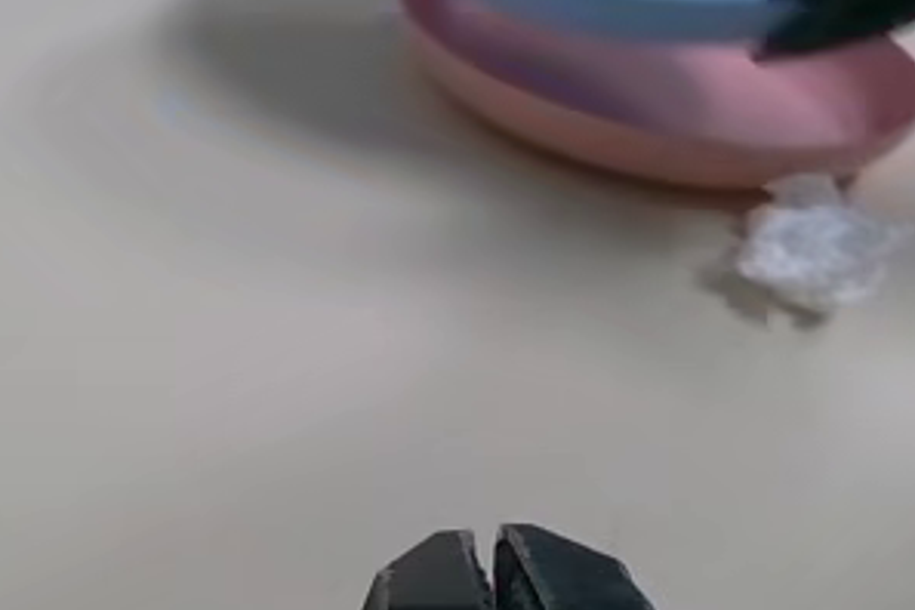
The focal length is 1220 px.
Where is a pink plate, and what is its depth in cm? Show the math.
Pixel: (682, 93)
Edge pixels: (419, 61), (910, 133)
Span in pixels = √((910 − 419)² + (133 − 61)²) = 496 px
Physical span ≈ 15.3 cm
Depth = focal length × physical span ÷ span in pixels = 1220 × 15.3 ÷ 496 = 37.6 cm
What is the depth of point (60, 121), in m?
0.36
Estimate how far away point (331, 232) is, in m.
0.33
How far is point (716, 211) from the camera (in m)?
0.37
